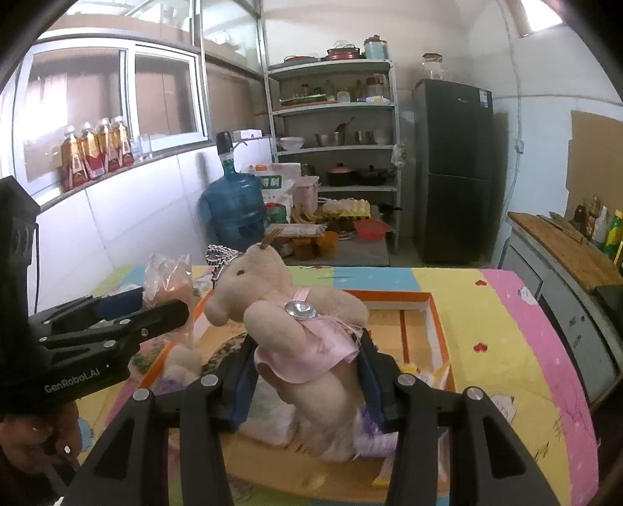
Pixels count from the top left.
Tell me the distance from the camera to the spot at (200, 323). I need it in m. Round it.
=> roughly 0.3 metres
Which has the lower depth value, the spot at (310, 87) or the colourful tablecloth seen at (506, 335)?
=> the colourful tablecloth seen at (506, 335)
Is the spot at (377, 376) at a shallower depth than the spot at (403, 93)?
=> yes
